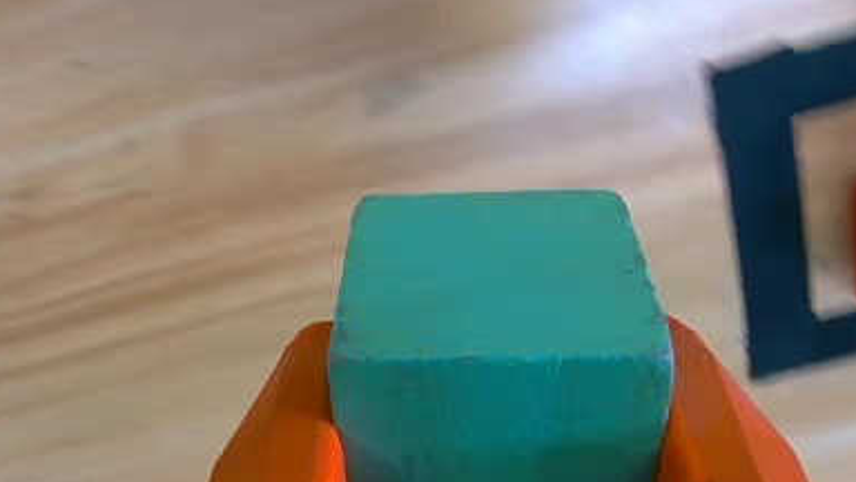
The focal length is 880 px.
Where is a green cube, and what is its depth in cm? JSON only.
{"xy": [493, 342], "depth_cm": 10.6}
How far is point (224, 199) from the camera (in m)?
0.239
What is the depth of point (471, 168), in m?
0.233
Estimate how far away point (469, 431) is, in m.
0.110
